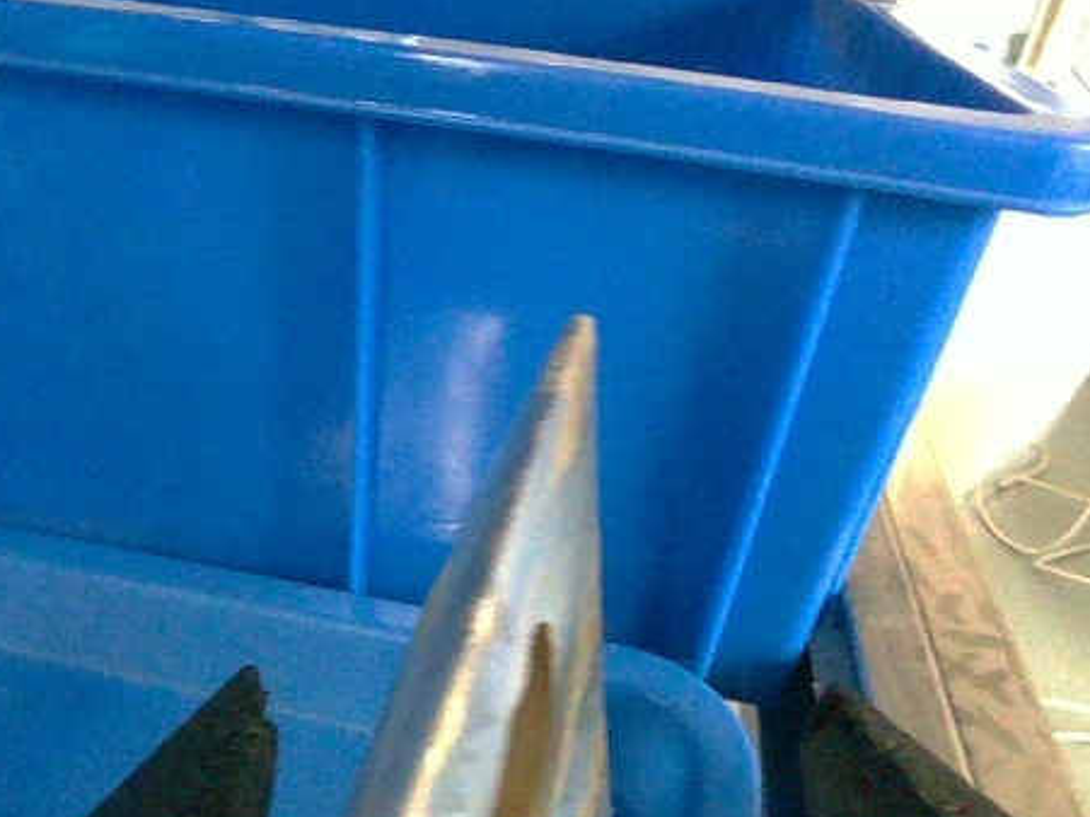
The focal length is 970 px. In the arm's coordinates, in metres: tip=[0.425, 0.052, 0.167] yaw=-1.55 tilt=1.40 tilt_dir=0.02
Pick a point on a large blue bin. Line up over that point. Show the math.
Large blue bin: at (344, 180)
Going straight down, the gripper lands at: (537, 694)
Gap right in the picture ≈ -0.034 m
Gap up in the picture ≈ 0.136 m
Picture right, in the arm's axes = (cos(yaw), sin(yaw)) = (cos(-1.55), sin(-1.55)) = (0.021, -1.000)
Picture up, in the arm's axes = (-sin(yaw), cos(yaw)) = (1.000, 0.021)
Move = gap right * picture right + gap up * picture up = -0.034 * (0.021, -1.000) + 0.136 * (1.000, 0.021) = (0.135, 0.037) m
Target = tip + move = (0.425, 0.052) + (0.135, 0.037) = (0.560, 0.089) m
Distance to move = sqrt(0.135^2 + 0.037^2) = 0.140 m
Lined up before the move (within 0.02 m)? 0.140 >= 0.02, so no
